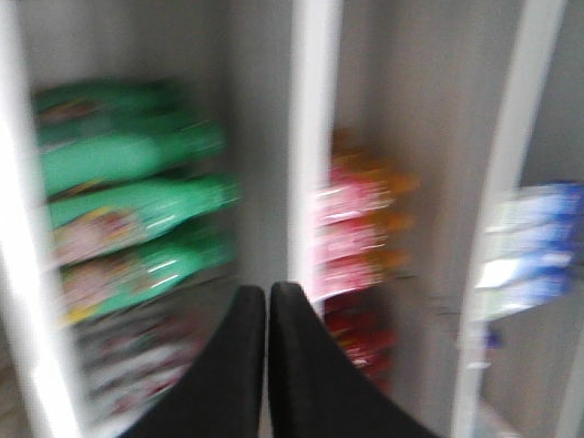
<question>From where the camera sits, does the spot at 472,134 lie nearer than the spot at 118,144? Return JSON.</question>
<answer>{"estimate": false}</answer>
<question>How much greater is the camera distance to the spot at 432,30 than to the spot at 297,62, in inches? A rough figure will do. Return JSON.</question>
<answer>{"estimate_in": 10}</answer>
<question>From this vantage point, how far off is the spot at 168,403, in inches? A rough figure will do. Return JSON.</question>
<answer>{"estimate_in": 3}</answer>
<question>Camera distance of the spot at 434,8, in inches? A rough figure will do. Return JSON.</question>
<answer>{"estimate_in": 29}</answer>
<question>Compute the depth of the spot at 437,99 in camera coordinates. (Unit: inches) A rough figure will do. Return JSON.</question>
<answer>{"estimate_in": 29}</answer>
